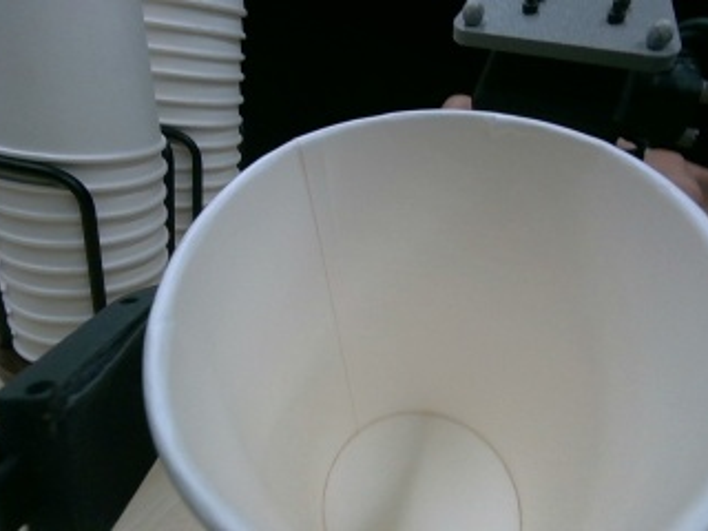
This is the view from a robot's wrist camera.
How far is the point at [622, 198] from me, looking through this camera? Around 7.1 cm.
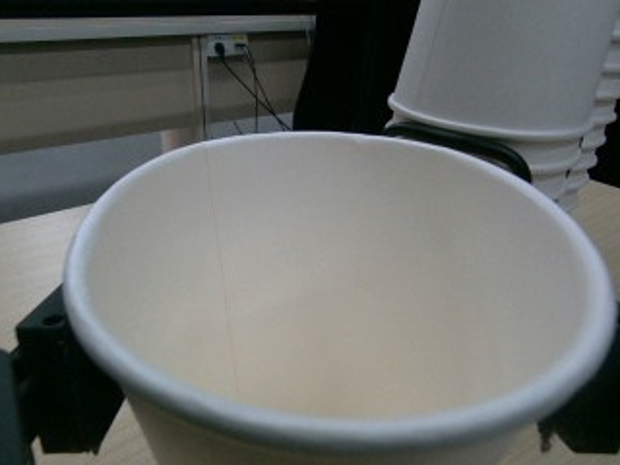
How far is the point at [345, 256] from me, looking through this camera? Around 12.7 cm.
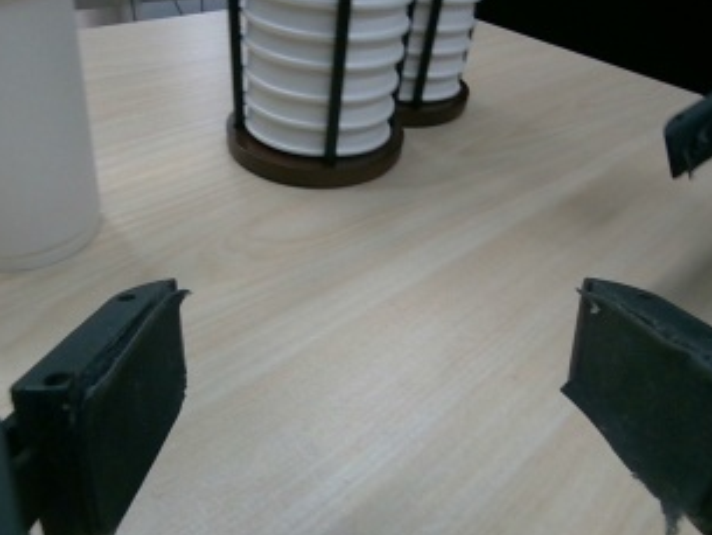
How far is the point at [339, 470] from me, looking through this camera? Around 15.0 cm.
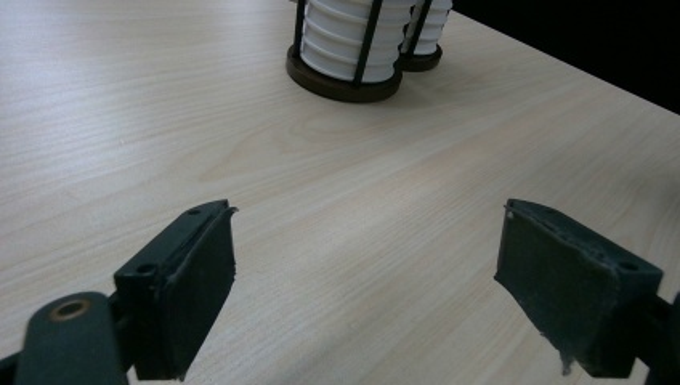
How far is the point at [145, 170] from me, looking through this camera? Around 19.2 cm.
